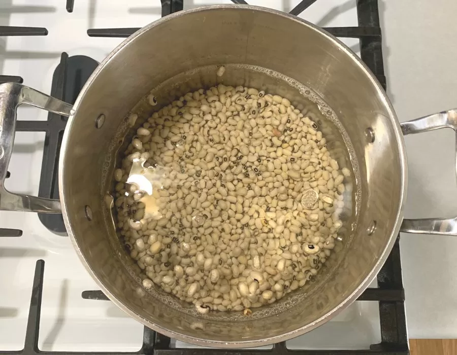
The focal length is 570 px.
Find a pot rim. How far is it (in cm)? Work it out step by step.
Location: (343, 303)
Edges: (150, 326), (345, 44)
Span in pixels = sqrt((345 - 150)**2 + (326 - 44)**2) = 343 px
Real span ~ 24.0 cm
Distance from the camera = focal length * real span / span in pixels = 570 * 24.0 / 343 = 39.9 cm
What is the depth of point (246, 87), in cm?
53.8
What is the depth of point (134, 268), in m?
0.488
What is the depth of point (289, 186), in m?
0.515
